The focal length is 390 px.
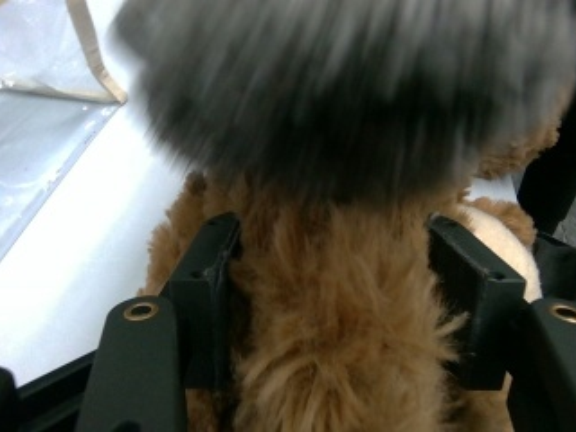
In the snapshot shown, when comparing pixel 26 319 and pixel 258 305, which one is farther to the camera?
pixel 26 319

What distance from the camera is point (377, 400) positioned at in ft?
0.222

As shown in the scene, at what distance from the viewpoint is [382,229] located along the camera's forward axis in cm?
8.6

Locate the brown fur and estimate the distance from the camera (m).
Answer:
(335, 342), 0.073 m

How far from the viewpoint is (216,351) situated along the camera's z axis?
7.5cm

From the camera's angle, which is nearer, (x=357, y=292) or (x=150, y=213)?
(x=357, y=292)

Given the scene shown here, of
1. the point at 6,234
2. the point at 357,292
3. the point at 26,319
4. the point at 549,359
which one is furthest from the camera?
the point at 6,234

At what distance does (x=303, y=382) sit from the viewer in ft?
0.231

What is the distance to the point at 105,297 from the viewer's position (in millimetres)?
201

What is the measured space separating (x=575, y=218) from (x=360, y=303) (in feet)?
4.196

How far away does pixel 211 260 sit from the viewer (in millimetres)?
78

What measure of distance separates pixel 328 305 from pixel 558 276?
0.342 m

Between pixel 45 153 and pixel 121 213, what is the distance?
0.082 m

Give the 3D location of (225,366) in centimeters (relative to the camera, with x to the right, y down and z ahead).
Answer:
(-1.3, 3.0, 7.9)

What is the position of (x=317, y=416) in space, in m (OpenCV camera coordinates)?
(0.005, 0.035, 0.067)

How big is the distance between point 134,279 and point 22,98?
205mm

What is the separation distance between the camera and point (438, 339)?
2.89 inches

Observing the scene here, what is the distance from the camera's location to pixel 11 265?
21.1cm
